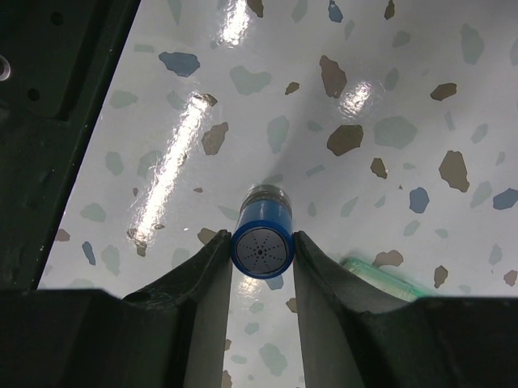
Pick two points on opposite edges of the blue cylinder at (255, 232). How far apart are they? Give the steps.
Actual span ≈ 2.3 cm
Opposite edges: (235, 232), (291, 232)
Span in pixels = 291 - 235 = 56 px
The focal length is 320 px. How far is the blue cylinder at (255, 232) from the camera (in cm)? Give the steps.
Depth = focal length * actual span / span in pixels = 320 * 2.3 / 56 = 13.1 cm
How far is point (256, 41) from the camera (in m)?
0.166
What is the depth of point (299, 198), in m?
0.188
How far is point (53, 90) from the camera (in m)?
0.167
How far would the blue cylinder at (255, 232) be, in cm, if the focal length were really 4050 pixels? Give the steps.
Depth = focal length * actual span / span in pixels = 4050 * 2.3 / 56 = 166.3 cm
